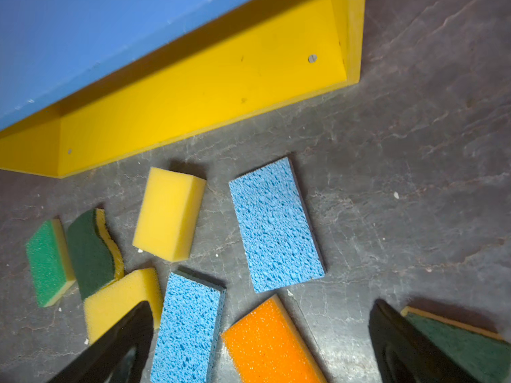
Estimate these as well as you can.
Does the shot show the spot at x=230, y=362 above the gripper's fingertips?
No.
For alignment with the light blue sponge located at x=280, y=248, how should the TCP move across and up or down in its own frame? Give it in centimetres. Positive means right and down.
(+2.3, +7.0)
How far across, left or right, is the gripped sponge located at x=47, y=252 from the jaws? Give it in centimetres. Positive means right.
-34.4
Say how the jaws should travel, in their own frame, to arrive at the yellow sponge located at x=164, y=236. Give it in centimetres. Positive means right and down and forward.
(-11.4, +8.3, +15.8)
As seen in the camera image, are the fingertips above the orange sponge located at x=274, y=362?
Yes.
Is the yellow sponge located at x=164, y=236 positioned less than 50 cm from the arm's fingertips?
Yes.
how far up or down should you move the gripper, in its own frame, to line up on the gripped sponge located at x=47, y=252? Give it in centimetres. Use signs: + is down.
+16.6
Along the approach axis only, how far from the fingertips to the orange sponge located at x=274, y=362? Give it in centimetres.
6.1
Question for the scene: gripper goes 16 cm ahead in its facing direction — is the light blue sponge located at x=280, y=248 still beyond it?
No.
